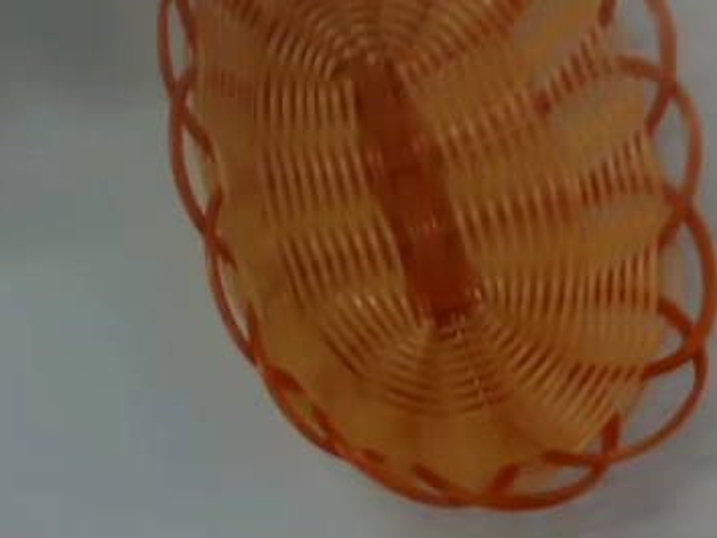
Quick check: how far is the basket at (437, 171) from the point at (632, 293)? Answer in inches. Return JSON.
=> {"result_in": 2.4}
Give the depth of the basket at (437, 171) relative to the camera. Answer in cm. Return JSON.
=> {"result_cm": 33.2}
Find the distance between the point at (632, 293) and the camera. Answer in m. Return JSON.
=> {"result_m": 0.307}
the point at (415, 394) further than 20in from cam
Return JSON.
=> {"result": false}
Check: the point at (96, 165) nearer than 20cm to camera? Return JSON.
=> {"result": false}
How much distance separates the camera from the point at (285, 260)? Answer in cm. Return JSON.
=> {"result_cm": 31.5}
